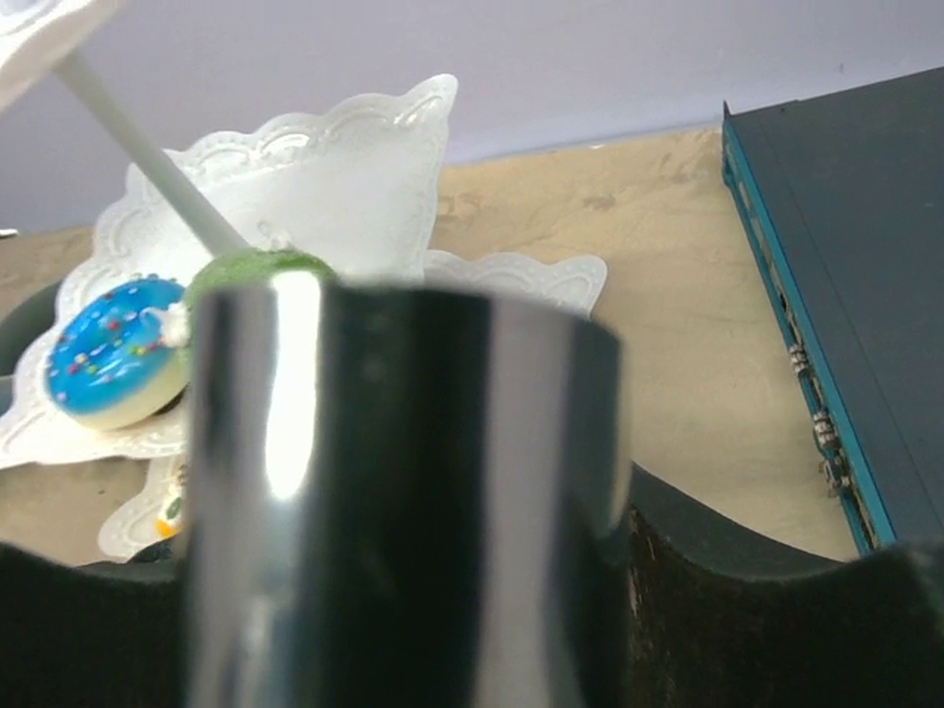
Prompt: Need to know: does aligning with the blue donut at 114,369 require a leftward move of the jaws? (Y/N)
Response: Y

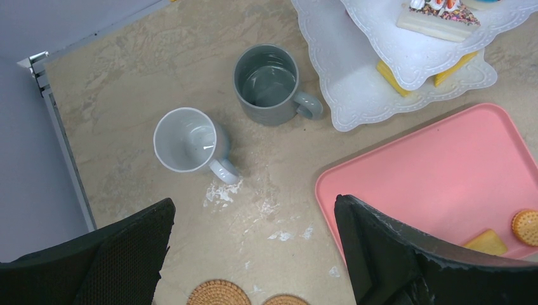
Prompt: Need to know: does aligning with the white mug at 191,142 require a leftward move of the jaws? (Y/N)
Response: Y

